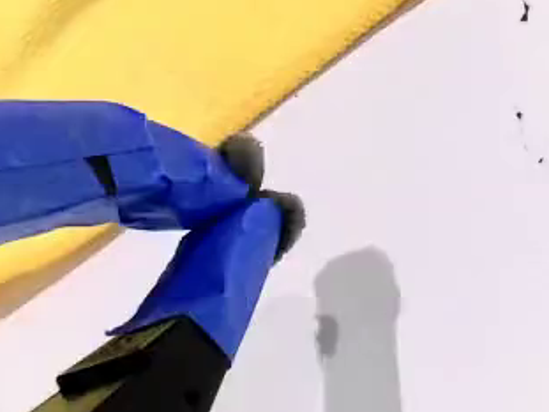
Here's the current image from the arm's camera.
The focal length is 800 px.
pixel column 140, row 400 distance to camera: 92 mm
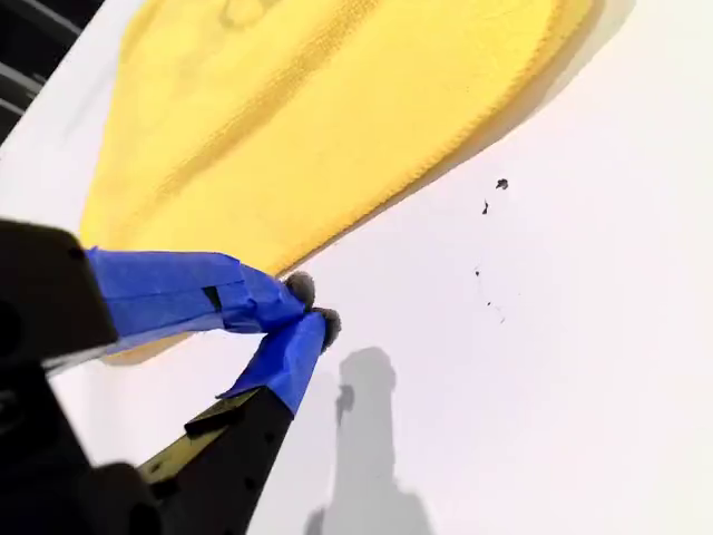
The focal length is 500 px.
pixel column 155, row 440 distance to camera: 212 mm
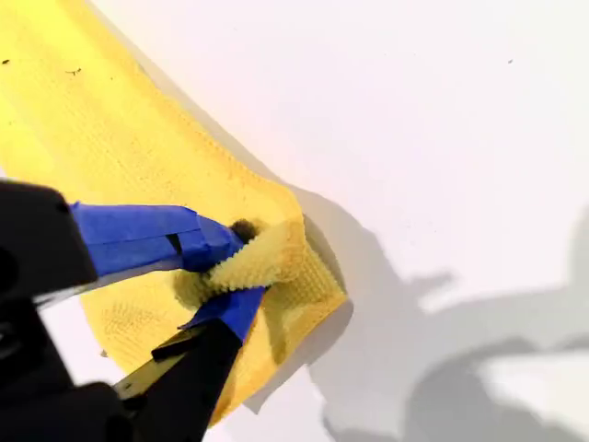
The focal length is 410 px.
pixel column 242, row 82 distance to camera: 156 mm
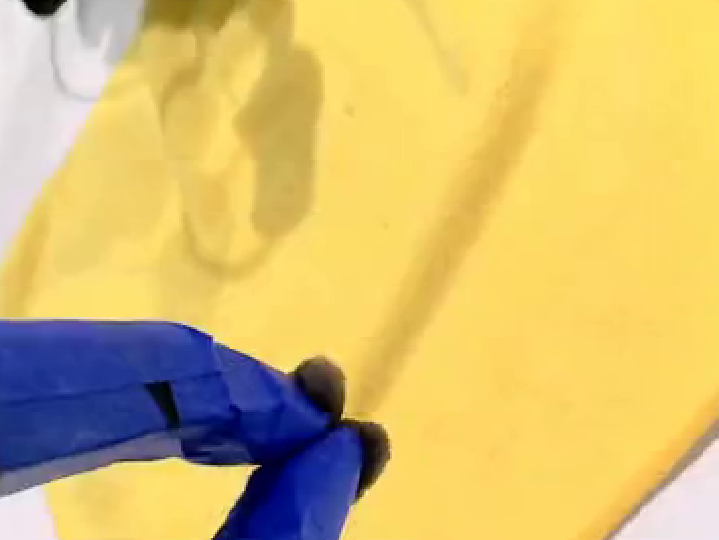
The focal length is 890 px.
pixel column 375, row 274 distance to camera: 310 mm
